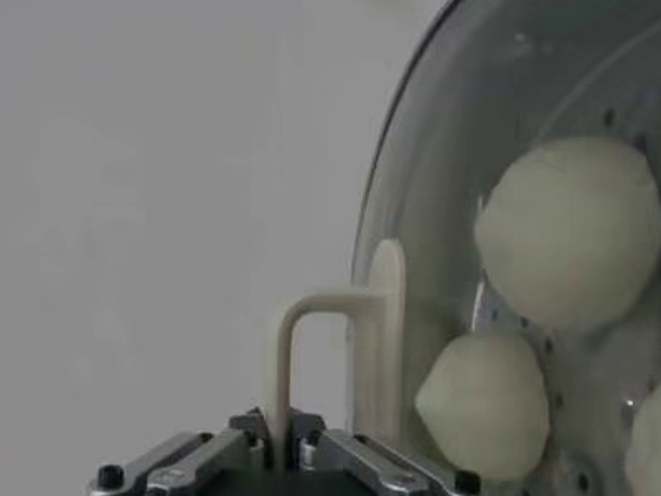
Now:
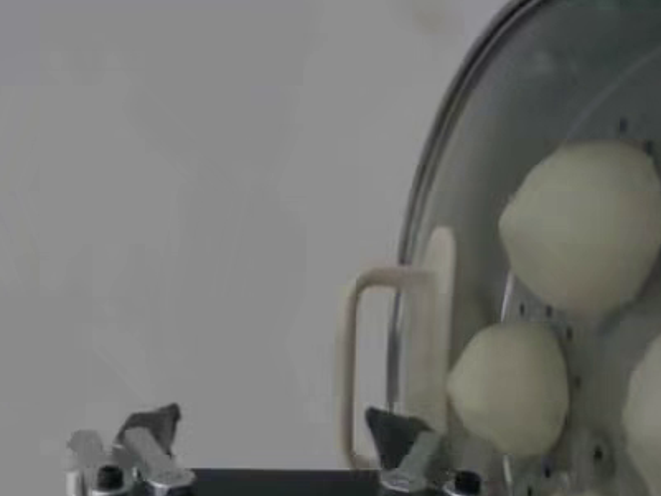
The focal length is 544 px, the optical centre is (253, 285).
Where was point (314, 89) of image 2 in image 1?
[257, 78]
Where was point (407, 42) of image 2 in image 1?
[356, 21]
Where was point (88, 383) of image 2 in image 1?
[28, 414]
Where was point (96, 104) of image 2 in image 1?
[15, 105]
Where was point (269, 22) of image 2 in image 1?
[203, 4]
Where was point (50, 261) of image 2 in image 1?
out of view
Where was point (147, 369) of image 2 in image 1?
[93, 395]
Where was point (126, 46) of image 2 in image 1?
[44, 38]
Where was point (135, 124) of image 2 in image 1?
[61, 125]
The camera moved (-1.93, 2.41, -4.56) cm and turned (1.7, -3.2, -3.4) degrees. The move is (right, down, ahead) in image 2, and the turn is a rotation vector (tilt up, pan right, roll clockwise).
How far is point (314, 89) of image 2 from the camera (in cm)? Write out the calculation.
In image 1: (257, 78)
Lens distortion: small
Corrected for the turn = (257, 78) rotated by (-1.7, 3.2, 3.4) degrees = (299, 97)
Disparity in x = 299 - 314 = -15 px
Pixels from centre = 299 - 253 = 46 px
Depth = (focal length * move right - pixels from centre * move ahead) / disparity = (544 * (-1.93) - 46 * (-4.56)) / (-15) = (-1049.92 - (-209.76)) / (-15) = -840.16 / (-15) = 56.0 cm
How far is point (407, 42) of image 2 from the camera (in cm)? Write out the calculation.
In image 1: (356, 21)
Lens distortion: small
Corrected for the turn = (356, 21) rotated by (-1.7, 3.2, 3.4) degrees = (401, 45)
Disparity in x = 401 - 407 = -6 px, too small to triangulate
Depth ~ 55.6 cm
